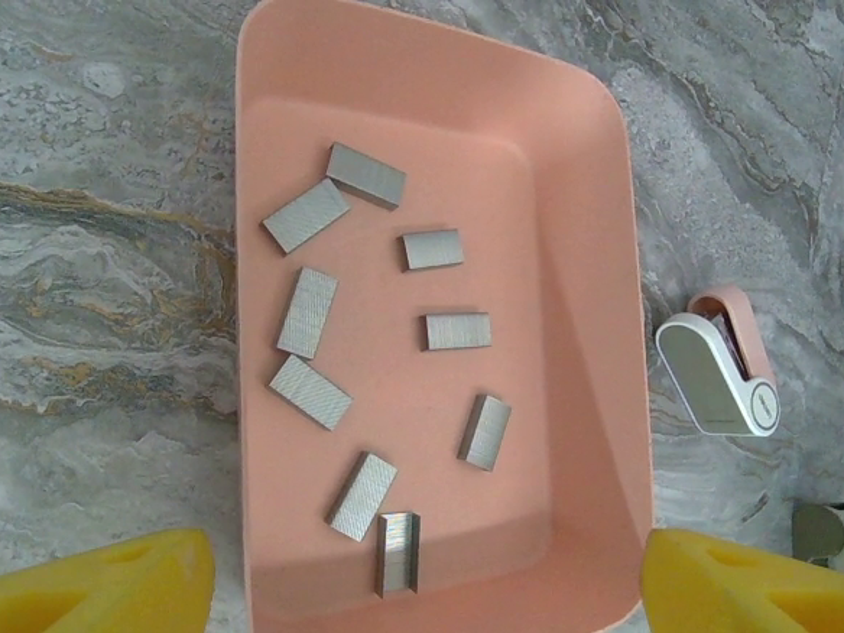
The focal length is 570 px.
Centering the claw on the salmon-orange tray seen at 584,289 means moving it 5.8 centimetres right and 0.1 centimetres up.
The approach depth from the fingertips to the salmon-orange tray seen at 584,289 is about 12.9 centimetres.
